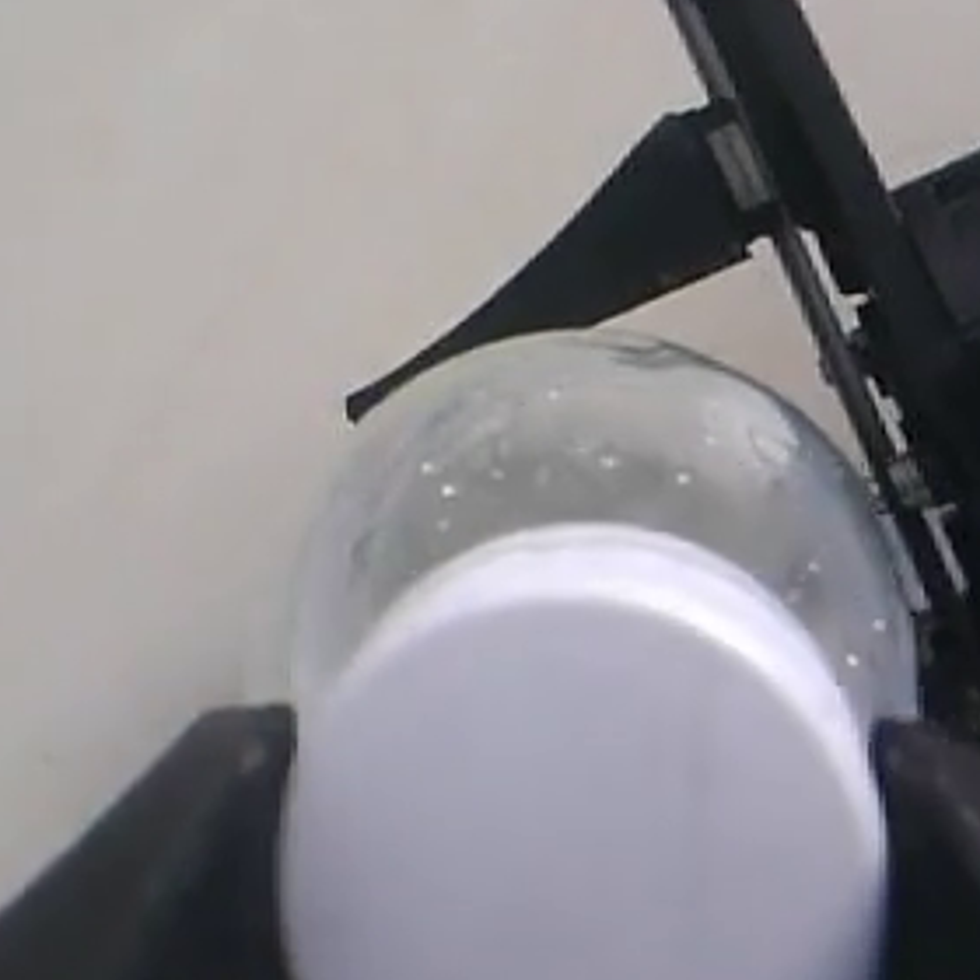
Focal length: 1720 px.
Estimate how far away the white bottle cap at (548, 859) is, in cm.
10.4
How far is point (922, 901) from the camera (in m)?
0.105
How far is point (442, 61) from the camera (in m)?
0.357
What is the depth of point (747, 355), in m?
0.346
